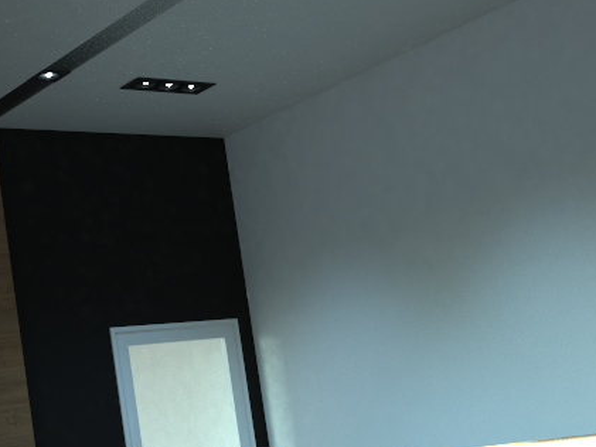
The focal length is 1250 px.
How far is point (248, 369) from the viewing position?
10.4 meters

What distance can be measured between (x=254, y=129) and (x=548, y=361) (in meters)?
3.56

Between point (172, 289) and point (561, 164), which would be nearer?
point (561, 164)

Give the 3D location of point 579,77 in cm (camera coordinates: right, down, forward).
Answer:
(176, -91, 785)

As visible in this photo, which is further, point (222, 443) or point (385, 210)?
point (222, 443)

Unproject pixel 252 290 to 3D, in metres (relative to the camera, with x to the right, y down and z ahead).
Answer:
(-0.38, 0.57, 10.53)

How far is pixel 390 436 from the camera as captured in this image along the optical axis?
363 inches

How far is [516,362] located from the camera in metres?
8.26

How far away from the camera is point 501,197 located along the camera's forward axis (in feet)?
27.4

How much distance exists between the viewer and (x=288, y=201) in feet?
33.3

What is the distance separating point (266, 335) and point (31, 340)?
2.01m

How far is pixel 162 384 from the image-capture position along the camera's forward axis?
32.5 ft

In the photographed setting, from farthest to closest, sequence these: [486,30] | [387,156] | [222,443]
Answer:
[222,443]
[387,156]
[486,30]

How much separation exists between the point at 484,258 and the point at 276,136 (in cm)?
246

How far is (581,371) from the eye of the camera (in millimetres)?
7835

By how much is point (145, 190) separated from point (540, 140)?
350cm

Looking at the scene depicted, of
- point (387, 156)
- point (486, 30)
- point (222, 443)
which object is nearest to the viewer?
point (486, 30)

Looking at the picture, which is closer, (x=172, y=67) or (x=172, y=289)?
(x=172, y=67)

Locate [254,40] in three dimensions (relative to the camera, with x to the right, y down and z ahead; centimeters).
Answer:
(-28, -119, 834)

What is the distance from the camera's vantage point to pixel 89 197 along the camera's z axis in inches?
389

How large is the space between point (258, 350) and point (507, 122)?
3258 mm

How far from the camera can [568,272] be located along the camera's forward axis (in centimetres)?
792

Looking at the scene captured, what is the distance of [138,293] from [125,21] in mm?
2865
